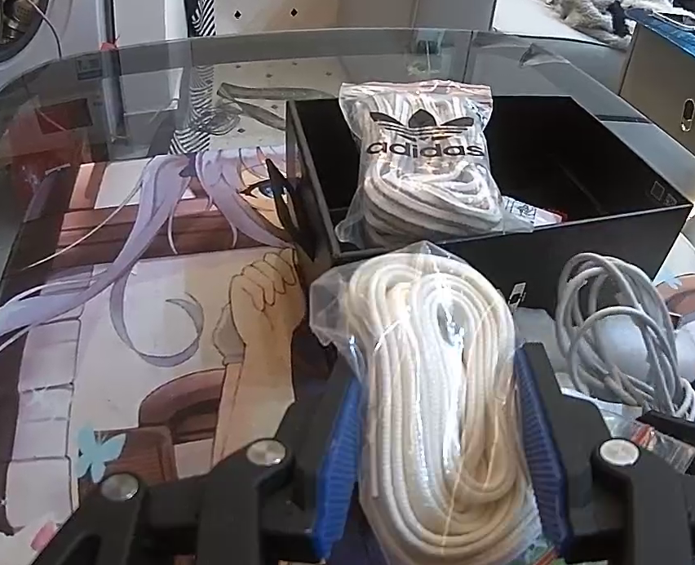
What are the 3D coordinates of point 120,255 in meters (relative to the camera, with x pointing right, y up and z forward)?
(-0.130, 0.012, 0.264)

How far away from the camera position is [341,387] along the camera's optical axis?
0.345 ft

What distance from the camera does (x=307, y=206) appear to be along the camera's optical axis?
0.208 m

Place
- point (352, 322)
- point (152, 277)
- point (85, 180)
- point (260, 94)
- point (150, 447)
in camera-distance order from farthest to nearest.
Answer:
point (260, 94), point (85, 180), point (152, 277), point (150, 447), point (352, 322)

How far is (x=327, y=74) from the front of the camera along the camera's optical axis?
0.503 meters

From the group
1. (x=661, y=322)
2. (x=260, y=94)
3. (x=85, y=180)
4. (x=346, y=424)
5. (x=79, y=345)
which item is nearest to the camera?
(x=346, y=424)

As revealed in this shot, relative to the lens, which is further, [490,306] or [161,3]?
[161,3]

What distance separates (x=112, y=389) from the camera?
0.205m

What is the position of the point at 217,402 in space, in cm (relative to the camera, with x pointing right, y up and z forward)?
(-5.7, -5.1, 20.6)

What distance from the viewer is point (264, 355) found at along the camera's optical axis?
0.225 metres

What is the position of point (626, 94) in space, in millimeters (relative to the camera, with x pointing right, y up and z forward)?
(551, 375, 840)

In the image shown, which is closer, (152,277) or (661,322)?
(661,322)

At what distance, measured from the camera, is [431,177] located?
176mm

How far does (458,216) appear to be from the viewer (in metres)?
0.173

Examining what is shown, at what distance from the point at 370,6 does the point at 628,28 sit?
66.5 centimetres

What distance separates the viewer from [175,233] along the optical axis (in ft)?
0.916

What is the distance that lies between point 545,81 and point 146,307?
509 mm

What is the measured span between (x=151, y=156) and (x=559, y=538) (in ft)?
1.138

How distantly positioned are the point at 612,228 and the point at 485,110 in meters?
0.088

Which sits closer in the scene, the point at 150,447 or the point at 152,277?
the point at 150,447

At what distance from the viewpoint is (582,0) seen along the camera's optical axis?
3.195 ft

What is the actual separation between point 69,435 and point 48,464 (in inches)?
0.67

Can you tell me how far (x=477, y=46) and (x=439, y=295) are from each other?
585mm
